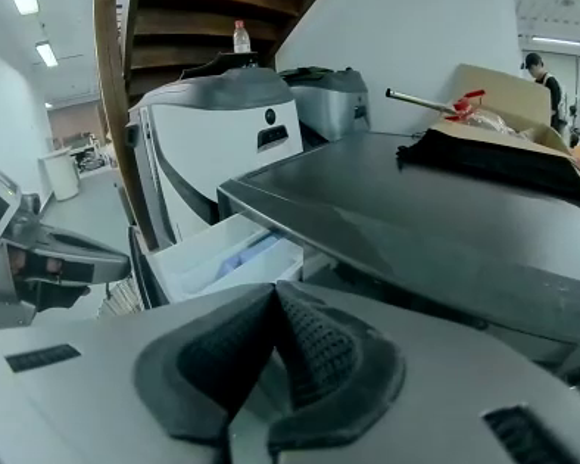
- Tell me how far into the scene point (387, 252) sits, measured from the camera. Answer in a sentence.
- Seen from the camera, point (387, 252) lies at a depth of 0.187 meters.
- From the camera, how far is point (452, 267)? Answer in a sentence.
- The distance between the lens and point (452, 267) is 0.161 meters.
- What depth would a depth sensor at the camera report for point (315, 95)? Answer in a sentence.
- Point (315, 95) has a depth from the camera of 0.982 meters.
- Report the depth value at point (358, 37). Answer in a sentence.
- The depth at point (358, 37) is 1.074 meters.
